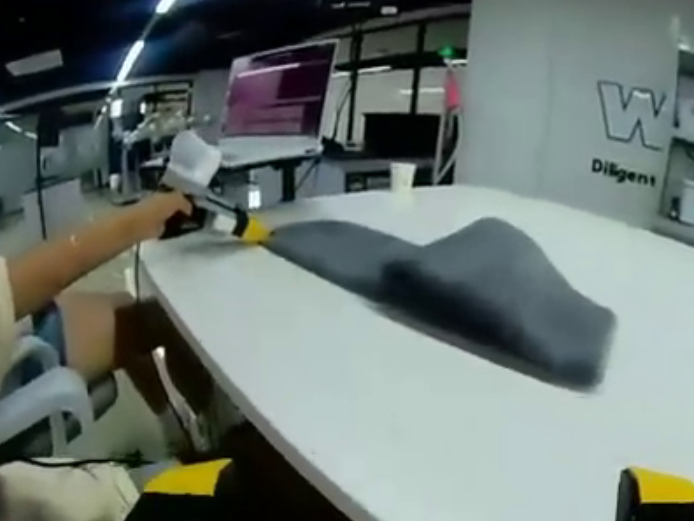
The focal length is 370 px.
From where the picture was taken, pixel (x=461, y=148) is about 290.6 cm away.
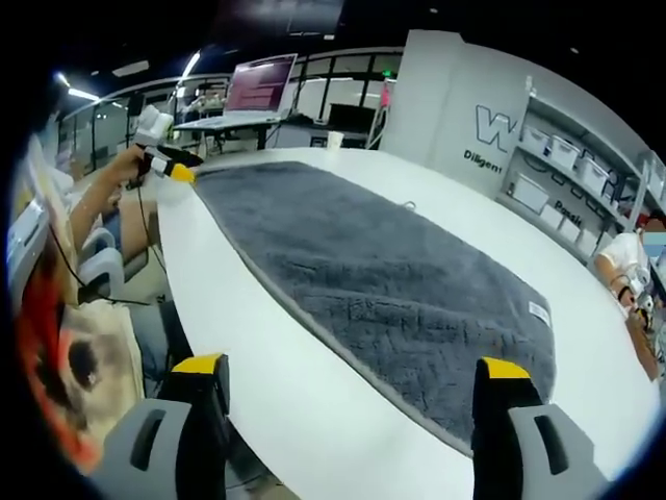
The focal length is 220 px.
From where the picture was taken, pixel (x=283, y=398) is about 12.7 cm away.
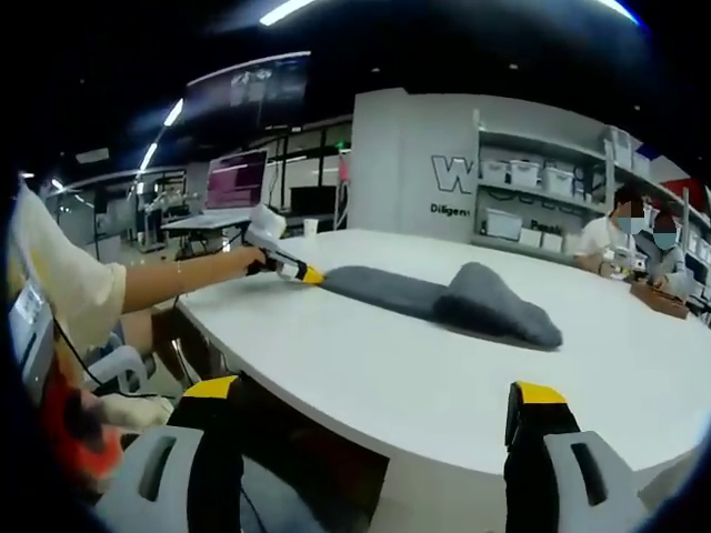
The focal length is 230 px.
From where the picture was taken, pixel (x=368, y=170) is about 290.9 cm away.
